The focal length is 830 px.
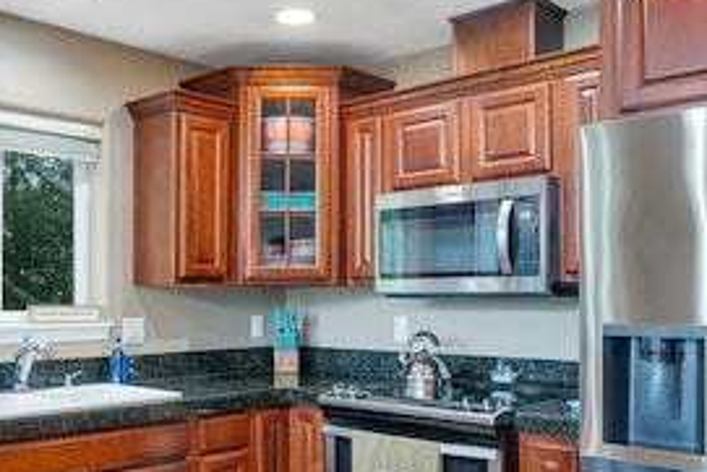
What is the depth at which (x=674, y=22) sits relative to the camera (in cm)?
242

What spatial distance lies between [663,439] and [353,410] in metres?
1.21

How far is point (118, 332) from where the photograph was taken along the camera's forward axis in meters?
3.54

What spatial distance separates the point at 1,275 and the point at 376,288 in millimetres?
1556

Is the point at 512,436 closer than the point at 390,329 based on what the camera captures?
Yes

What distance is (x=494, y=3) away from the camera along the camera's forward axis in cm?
335

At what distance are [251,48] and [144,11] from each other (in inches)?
26.3

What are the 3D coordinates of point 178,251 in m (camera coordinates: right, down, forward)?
(-0.76, 0.07, 3.49)

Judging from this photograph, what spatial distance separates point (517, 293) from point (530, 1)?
1.12m

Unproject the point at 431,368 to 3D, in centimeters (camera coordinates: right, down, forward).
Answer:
(31, 54, 336)

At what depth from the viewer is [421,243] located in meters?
3.36

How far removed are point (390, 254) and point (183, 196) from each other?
3.00 feet

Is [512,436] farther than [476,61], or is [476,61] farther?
[476,61]

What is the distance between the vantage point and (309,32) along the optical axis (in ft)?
11.9

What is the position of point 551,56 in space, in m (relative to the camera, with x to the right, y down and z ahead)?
(0.69, -0.63, 3.06)

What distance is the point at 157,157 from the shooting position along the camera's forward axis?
358 centimetres

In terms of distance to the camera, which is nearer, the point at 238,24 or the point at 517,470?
the point at 517,470

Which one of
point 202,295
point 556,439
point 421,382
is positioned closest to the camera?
point 556,439

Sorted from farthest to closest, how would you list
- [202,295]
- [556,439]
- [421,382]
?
[202,295], [421,382], [556,439]

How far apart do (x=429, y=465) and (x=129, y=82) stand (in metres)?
2.13

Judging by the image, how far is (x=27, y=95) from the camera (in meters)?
3.29

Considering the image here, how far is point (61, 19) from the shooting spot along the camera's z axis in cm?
332

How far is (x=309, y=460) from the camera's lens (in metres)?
3.34
